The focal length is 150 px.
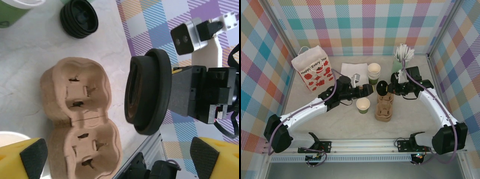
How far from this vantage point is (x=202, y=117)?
0.577ft

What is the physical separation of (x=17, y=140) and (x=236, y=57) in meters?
0.63

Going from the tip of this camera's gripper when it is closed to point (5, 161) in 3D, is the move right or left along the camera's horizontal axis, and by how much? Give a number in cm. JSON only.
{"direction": "left", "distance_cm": 4.9}

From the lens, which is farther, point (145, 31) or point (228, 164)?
point (145, 31)

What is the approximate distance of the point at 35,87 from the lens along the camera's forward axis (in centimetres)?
28.6

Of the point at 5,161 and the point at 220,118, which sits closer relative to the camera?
the point at 5,161

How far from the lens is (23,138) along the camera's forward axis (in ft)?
0.52

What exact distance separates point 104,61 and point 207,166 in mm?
432

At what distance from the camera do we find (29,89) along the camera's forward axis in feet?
0.91

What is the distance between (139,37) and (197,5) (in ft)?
0.81

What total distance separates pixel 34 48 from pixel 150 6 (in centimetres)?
53.0

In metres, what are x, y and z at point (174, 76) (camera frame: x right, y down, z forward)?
(0.066, -0.016, 0.168)

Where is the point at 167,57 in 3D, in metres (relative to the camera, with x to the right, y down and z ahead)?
(0.044, -0.029, 0.129)

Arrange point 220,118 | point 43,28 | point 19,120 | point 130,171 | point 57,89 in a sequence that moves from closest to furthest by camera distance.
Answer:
point 220,118, point 57,89, point 19,120, point 43,28, point 130,171

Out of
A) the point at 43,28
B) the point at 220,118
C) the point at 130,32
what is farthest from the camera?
the point at 130,32

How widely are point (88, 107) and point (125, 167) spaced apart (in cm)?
28.7

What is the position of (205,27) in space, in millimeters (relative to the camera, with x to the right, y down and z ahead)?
(106, -76, 175)

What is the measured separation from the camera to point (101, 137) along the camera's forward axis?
282 mm

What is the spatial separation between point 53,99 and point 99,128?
100mm

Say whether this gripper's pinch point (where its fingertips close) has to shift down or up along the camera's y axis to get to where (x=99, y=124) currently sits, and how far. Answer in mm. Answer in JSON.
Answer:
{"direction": "down", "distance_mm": 27}

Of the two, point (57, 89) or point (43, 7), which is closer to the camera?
point (57, 89)

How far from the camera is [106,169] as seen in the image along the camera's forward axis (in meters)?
0.25

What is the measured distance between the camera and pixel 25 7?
7.85 inches

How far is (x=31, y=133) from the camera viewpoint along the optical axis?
0.867ft

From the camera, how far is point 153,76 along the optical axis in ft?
0.42

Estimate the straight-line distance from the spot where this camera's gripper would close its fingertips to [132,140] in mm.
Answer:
448

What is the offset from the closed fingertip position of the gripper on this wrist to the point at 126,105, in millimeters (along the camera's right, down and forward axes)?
(10, -18, 74)
